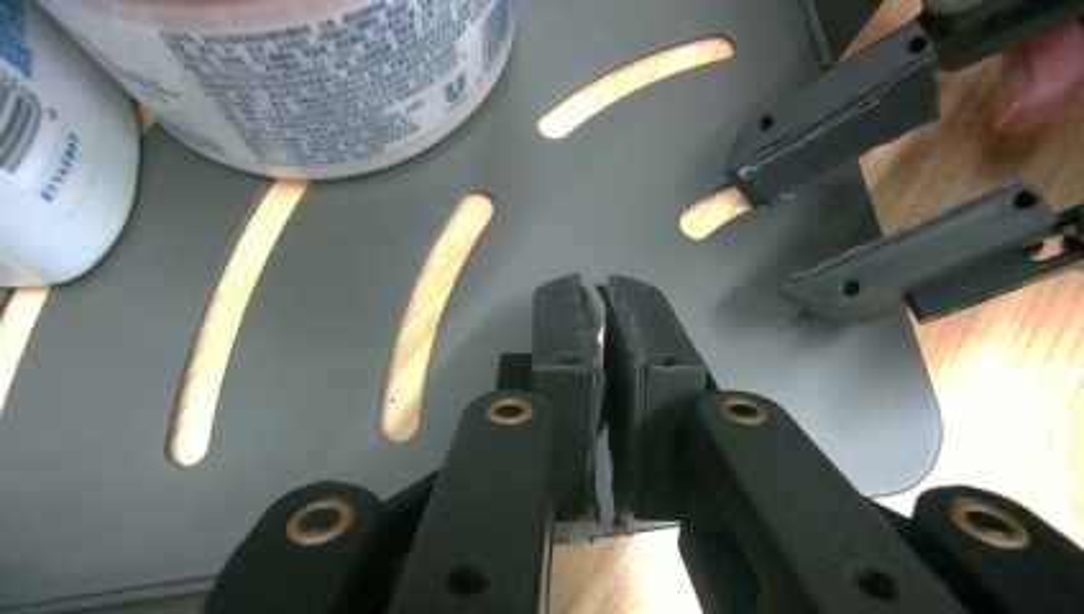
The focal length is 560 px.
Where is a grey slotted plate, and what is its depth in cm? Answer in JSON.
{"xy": [121, 528], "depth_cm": 10.2}
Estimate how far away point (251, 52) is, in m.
0.085
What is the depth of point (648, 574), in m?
0.105
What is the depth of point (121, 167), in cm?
11.6
